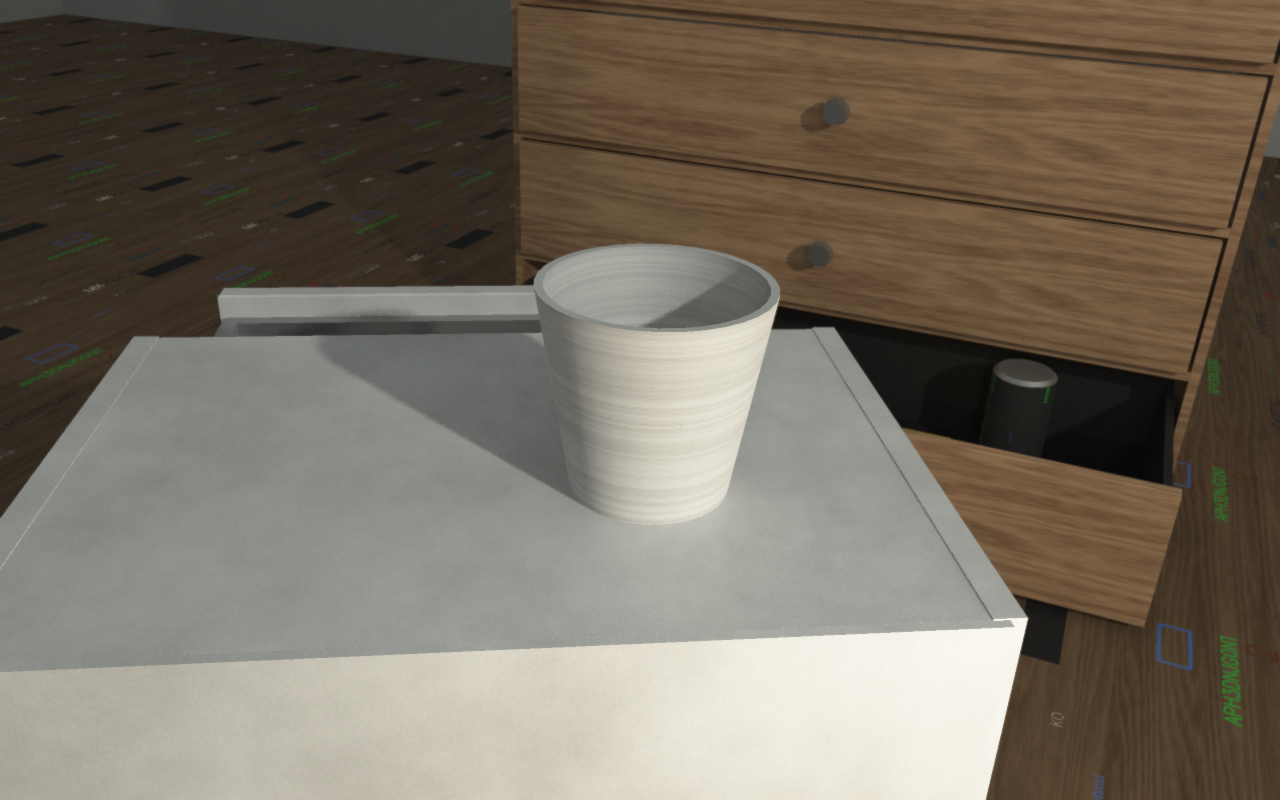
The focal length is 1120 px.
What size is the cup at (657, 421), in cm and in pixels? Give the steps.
True size ≈ 10.1 cm
Opposite edges: (657, 244), (657, 524)
Apparent size = 524 - 244 = 280 px
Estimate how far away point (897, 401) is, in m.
1.339
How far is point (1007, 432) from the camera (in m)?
1.191
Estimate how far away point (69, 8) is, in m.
3.968
